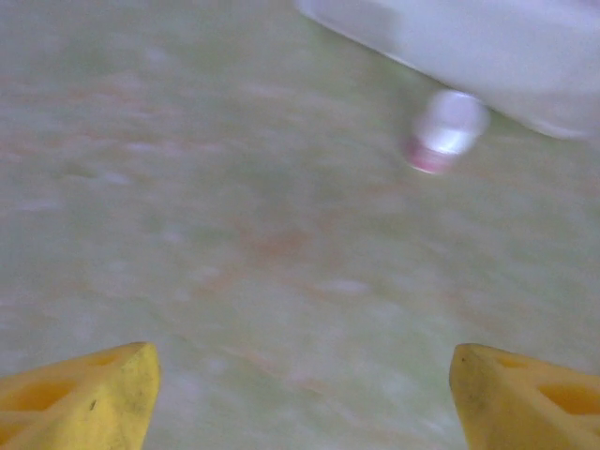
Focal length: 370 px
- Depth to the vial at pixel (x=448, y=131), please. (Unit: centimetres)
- The camera is 19.7 centimetres from the vial at pixel (x=448, y=131).
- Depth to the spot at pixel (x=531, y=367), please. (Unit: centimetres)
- The camera is 7.6 centimetres from the spot at pixel (x=531, y=367).
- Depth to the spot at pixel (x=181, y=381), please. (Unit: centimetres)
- The camera is 20.7 centimetres from the spot at pixel (x=181, y=381).
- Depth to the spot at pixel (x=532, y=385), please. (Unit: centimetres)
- The camera is 6.9 centimetres from the spot at pixel (x=532, y=385).
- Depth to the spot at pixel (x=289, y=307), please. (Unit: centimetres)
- The camera is 21.8 centimetres from the spot at pixel (x=289, y=307).
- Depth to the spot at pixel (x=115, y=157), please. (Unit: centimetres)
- The camera is 24.2 centimetres from the spot at pixel (x=115, y=157).
